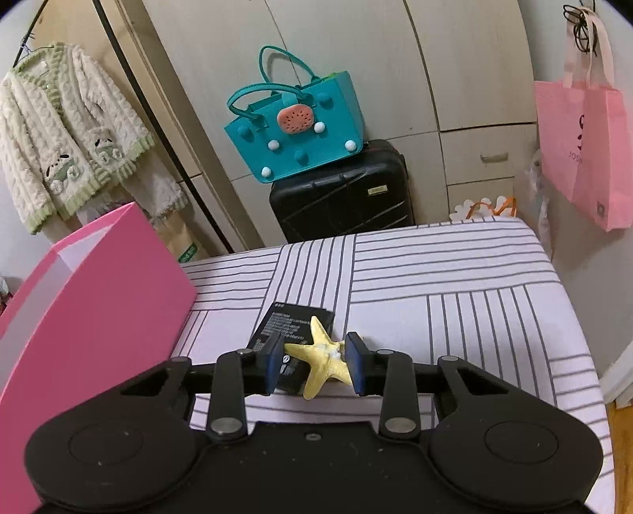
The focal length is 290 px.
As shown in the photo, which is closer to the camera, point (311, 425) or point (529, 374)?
point (311, 425)

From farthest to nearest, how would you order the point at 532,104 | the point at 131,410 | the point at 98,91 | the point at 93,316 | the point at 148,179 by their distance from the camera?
the point at 148,179
the point at 98,91
the point at 532,104
the point at 93,316
the point at 131,410

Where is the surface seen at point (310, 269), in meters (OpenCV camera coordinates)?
(-0.002, -0.005, 0.253)

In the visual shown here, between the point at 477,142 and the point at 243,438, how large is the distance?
0.983 m

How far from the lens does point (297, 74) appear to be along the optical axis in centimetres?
70.2

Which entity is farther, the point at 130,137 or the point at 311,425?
the point at 130,137

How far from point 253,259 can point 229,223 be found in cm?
102.9

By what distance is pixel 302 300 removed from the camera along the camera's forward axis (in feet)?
0.755

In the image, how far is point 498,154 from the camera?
2.482ft

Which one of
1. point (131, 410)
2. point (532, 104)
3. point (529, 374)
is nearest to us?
point (131, 410)

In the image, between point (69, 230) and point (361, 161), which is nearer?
point (361, 161)

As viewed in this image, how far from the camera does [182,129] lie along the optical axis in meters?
0.976

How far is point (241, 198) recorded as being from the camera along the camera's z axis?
103.6 cm

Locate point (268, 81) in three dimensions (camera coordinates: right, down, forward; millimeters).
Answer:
(-127, -561, 714)

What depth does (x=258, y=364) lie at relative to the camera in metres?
0.099

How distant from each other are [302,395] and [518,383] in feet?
0.421

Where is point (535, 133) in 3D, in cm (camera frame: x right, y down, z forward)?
(71.6, -45.9, 66.5)

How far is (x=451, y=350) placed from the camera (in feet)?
0.519

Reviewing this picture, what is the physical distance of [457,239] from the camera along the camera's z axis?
222mm

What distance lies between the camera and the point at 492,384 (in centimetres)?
7.0

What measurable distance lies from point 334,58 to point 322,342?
808 millimetres

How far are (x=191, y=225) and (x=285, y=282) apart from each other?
1.154 m

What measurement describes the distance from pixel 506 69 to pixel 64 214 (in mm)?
1463
